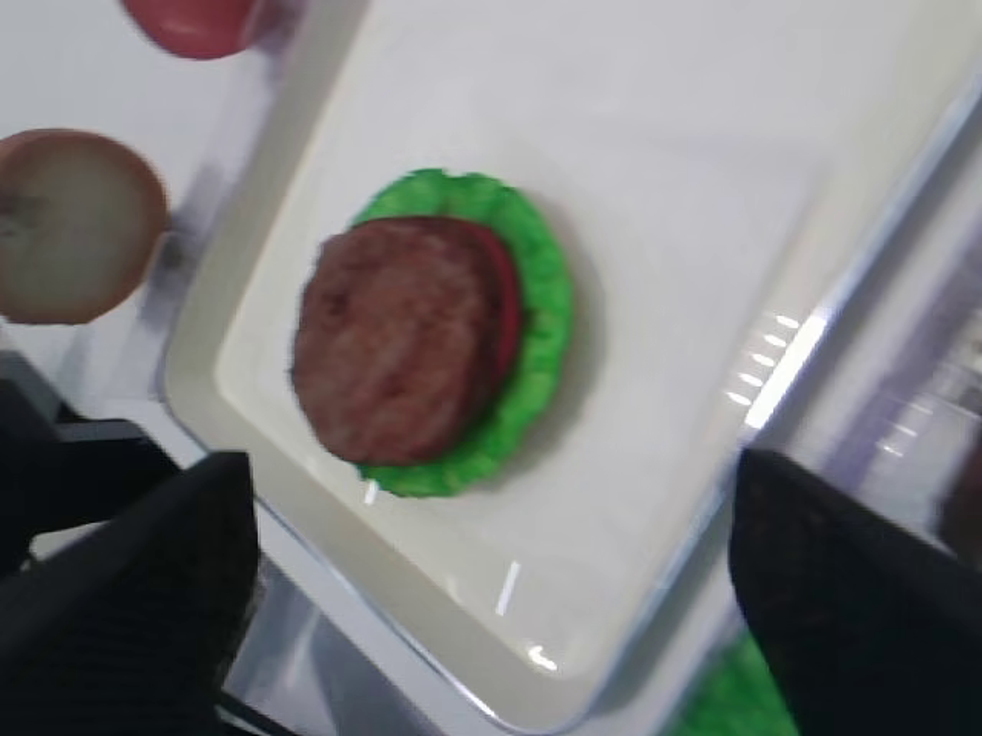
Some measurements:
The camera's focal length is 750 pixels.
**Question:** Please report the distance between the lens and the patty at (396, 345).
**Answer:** Roughly 25.7cm.

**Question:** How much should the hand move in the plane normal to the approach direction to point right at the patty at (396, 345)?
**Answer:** To center the patty at (396, 345) on the tool axis, the gripper moves 3.3cm to the left and 2.7cm down.

